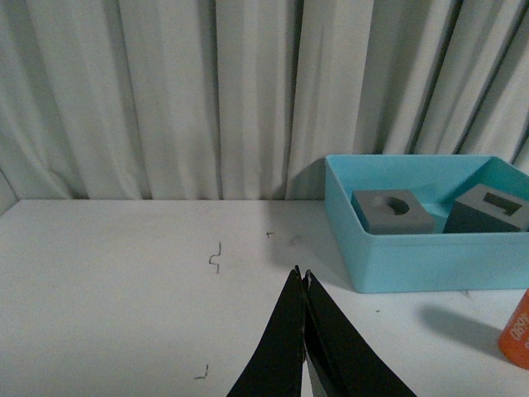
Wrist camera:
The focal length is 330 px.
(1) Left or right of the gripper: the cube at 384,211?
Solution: right
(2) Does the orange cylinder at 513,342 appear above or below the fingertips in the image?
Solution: below
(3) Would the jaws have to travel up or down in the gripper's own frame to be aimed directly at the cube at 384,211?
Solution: down
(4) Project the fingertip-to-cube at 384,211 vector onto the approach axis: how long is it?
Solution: 331 millimetres
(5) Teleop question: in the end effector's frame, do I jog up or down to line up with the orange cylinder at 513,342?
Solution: down
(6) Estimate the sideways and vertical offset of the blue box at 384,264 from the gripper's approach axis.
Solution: 140 millimetres right, then 199 millimetres down
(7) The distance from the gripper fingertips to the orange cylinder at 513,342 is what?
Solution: 381 millimetres
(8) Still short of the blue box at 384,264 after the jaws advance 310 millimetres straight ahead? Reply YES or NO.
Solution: NO
